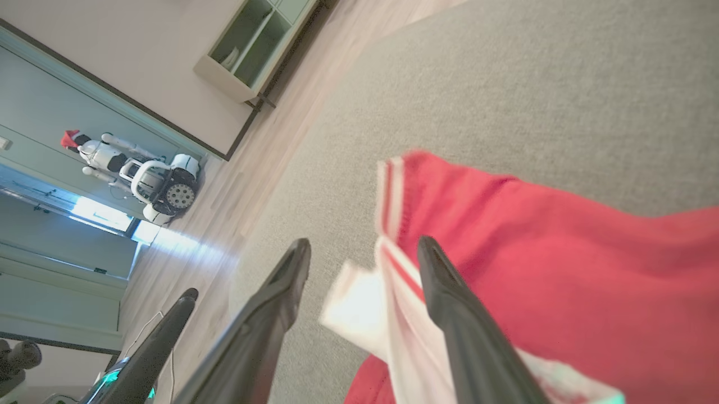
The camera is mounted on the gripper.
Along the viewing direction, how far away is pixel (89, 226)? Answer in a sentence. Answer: It's 282.4 cm away.
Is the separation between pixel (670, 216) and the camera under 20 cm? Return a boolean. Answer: true
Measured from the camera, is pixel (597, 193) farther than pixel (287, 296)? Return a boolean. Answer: true
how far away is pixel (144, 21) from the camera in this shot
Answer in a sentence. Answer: I'd say 160.0 cm.
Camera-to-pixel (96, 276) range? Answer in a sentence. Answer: The depth is 263.6 cm.
